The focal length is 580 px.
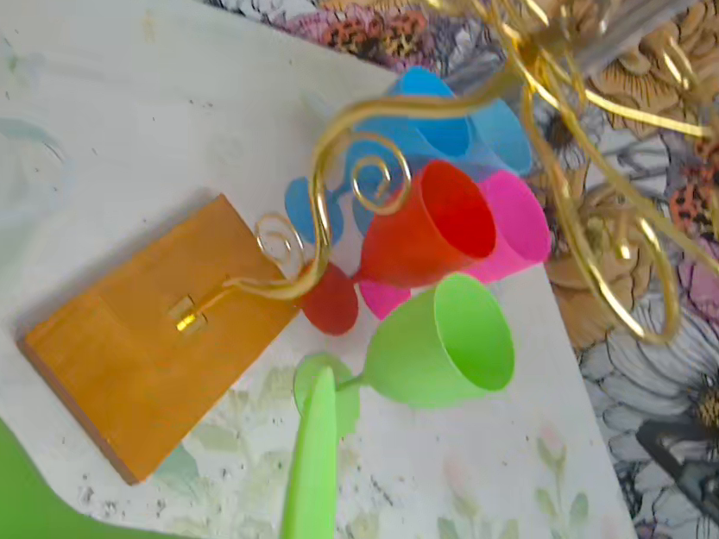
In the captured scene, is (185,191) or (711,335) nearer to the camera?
(185,191)

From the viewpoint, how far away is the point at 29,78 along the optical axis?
1.449 feet

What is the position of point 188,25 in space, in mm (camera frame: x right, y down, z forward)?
(-178, -233, 587)

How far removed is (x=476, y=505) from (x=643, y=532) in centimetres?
37.8

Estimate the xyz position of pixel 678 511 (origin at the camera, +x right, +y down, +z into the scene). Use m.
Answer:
(0.409, 0.299, 0.819)

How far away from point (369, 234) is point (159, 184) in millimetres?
185

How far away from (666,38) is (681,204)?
211 mm

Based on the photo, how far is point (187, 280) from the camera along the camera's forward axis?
1.460 ft

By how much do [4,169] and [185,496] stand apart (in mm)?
260

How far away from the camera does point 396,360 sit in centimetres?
41.9

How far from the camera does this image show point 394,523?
1.710 ft

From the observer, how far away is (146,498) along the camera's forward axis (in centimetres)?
38.2

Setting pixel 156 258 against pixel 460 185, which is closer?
pixel 156 258

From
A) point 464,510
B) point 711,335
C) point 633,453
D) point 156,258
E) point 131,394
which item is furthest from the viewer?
point 633,453

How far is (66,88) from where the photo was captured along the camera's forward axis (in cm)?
46.1

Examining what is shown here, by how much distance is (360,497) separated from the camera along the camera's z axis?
1.662ft

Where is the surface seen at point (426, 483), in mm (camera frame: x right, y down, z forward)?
(60, 193, 566)

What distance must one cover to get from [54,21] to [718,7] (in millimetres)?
800

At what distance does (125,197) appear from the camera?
1.506ft

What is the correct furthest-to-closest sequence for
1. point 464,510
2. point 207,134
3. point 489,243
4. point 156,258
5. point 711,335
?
point 711,335
point 464,510
point 207,134
point 489,243
point 156,258

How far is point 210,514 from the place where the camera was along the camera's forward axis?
16.06 inches

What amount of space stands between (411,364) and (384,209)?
0.406ft

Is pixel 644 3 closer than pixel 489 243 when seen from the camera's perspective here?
No
